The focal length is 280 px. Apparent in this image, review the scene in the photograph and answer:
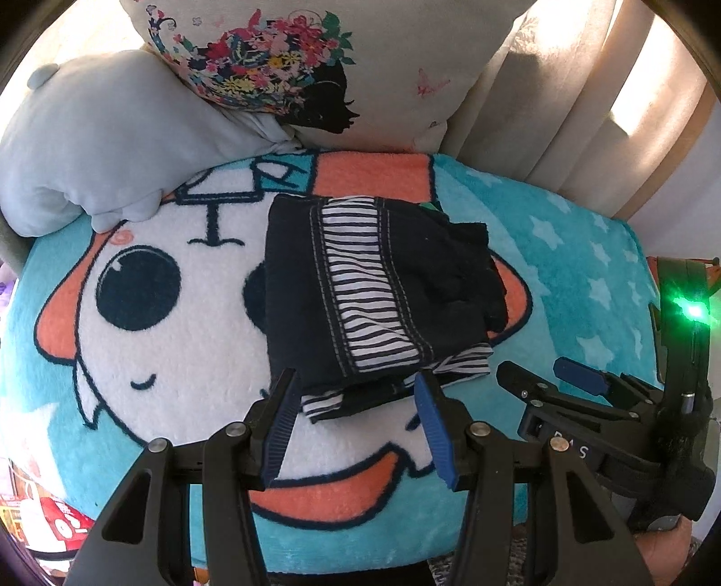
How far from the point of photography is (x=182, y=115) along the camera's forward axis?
0.18 meters

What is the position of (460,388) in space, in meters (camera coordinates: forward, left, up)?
(0.190, -0.077, -0.065)

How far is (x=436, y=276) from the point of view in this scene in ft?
0.57

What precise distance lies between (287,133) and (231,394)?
266 mm

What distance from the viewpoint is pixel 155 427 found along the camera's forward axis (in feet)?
0.48

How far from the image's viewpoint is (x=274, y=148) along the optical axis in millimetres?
274

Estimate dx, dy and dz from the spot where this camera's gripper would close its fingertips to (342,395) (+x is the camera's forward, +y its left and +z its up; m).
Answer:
(0.018, 0.008, -0.018)

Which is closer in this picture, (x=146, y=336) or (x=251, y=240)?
(x=146, y=336)

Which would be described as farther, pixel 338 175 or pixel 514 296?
pixel 338 175

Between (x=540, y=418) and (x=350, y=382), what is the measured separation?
10.1 centimetres

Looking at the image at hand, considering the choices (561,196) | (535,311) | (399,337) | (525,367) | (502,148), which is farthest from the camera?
(561,196)

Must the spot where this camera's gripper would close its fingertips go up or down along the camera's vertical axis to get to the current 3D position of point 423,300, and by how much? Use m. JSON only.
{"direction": "up", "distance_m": 0.035}

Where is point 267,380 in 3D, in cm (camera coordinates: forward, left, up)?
(17.6, 6.1, -5.4)

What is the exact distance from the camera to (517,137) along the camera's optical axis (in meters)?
0.30

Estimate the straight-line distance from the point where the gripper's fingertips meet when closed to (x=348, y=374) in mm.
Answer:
12

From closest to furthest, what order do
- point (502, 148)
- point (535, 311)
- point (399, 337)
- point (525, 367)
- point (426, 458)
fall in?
point (399, 337) < point (426, 458) < point (525, 367) < point (535, 311) < point (502, 148)

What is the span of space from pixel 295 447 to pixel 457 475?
12.7 centimetres

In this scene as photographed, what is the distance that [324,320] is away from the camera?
0.15m

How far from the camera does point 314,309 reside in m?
0.16

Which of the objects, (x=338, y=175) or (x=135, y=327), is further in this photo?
(x=338, y=175)

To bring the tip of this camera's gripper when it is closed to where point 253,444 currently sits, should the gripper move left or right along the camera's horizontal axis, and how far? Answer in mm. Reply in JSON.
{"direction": "left", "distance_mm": 30}

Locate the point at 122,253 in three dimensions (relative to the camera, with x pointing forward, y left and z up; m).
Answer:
(0.200, 0.235, 0.047)

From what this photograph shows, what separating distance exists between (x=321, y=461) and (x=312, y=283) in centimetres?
11.3

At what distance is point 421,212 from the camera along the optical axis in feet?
0.61

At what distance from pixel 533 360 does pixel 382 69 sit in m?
0.28

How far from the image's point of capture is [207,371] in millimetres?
172

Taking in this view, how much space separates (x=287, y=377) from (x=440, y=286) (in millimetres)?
112
